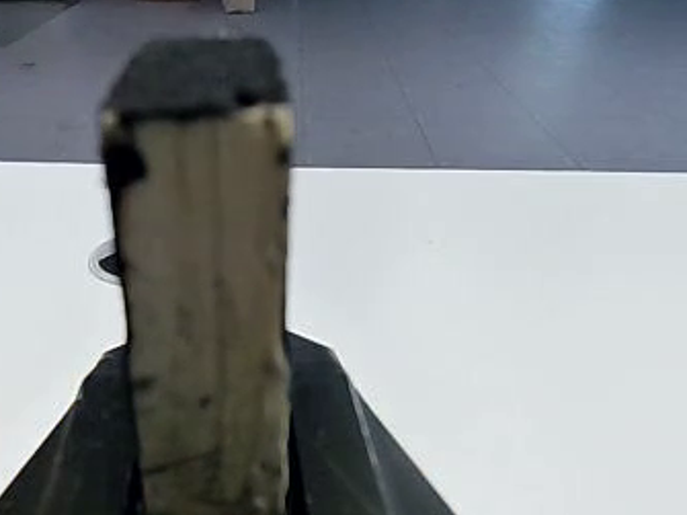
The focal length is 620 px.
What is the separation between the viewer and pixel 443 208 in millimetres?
393

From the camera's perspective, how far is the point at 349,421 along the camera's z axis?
65mm

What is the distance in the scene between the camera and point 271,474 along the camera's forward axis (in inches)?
2.21

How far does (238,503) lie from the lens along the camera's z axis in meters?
0.06

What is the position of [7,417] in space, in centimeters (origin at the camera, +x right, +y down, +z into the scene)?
(-13.4, 6.4, 22.7)

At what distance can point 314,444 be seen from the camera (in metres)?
0.06

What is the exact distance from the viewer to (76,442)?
0.06 m

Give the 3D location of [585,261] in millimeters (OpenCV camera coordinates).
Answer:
(122, 4, 354)

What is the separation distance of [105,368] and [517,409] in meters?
0.21

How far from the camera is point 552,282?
33.5 centimetres

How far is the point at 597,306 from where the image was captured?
320 mm

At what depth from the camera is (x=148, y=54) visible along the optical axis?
6.5 cm

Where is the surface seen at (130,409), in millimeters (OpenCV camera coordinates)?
(-23, 16, 63)

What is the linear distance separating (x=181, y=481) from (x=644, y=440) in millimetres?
236
